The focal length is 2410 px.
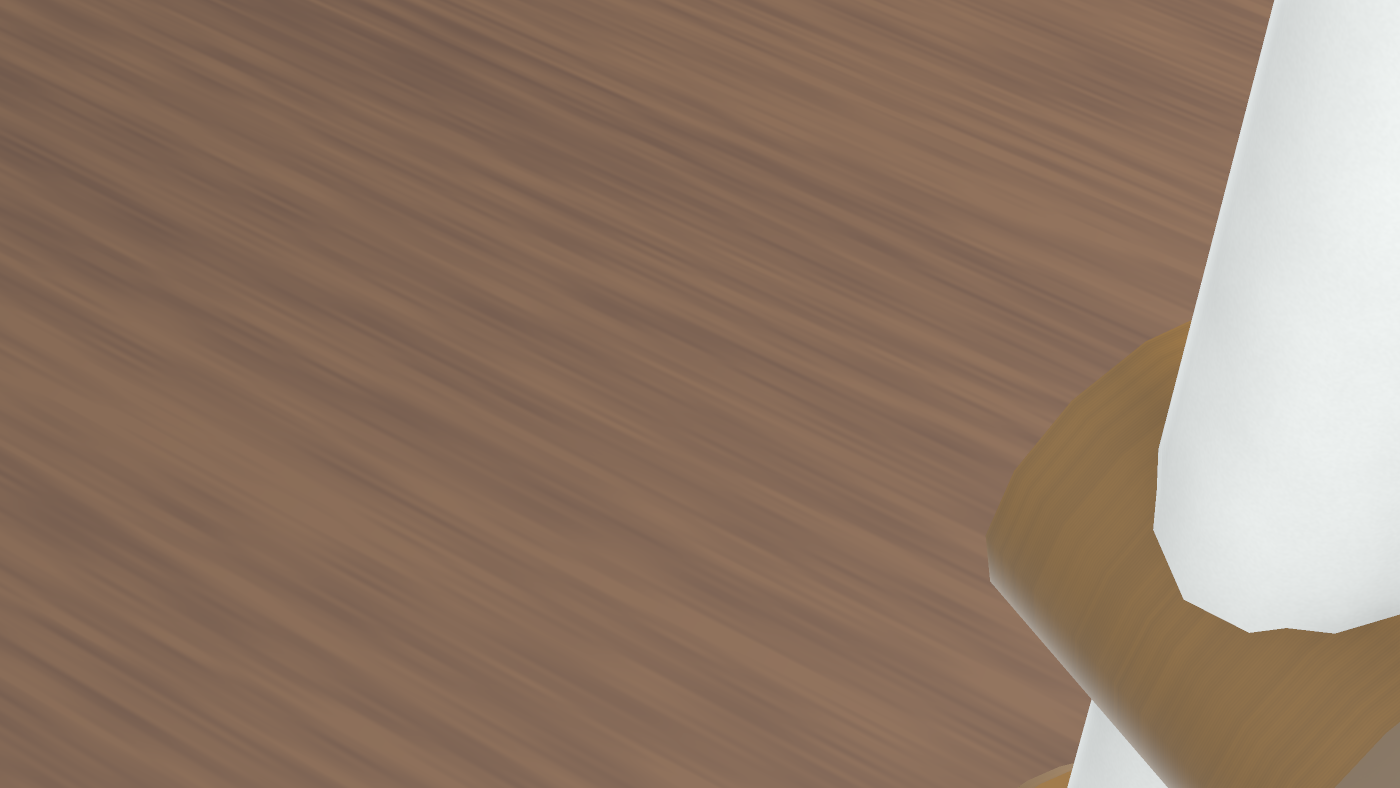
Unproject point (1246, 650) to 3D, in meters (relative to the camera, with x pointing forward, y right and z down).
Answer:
(0.403, 0.092, 0.043)

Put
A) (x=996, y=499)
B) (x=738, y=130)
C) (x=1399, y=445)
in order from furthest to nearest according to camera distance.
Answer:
(x=738, y=130), (x=996, y=499), (x=1399, y=445)

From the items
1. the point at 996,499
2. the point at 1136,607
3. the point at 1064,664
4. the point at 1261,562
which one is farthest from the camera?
the point at 996,499

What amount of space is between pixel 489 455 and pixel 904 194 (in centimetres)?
16.1

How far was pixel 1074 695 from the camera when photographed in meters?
0.62

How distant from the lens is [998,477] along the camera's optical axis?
66.3 centimetres

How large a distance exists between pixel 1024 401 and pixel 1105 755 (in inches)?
9.00

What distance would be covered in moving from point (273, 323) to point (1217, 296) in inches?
14.90

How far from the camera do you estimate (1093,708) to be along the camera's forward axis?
47.4 centimetres

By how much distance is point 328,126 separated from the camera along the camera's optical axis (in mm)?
747

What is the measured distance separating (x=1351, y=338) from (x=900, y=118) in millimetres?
420

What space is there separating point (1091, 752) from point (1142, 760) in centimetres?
2.4

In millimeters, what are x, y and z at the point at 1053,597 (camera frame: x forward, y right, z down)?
(435, 64, 37)

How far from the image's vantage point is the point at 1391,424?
357 millimetres

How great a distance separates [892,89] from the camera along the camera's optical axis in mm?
768

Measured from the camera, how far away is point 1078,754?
19.30 inches

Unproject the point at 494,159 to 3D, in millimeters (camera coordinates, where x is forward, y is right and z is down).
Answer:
(740, -63, -72)

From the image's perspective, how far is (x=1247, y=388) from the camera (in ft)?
1.21

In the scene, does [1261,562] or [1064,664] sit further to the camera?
[1064,664]

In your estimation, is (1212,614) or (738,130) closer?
(1212,614)

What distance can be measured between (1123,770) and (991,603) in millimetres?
178

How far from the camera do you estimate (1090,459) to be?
427 mm
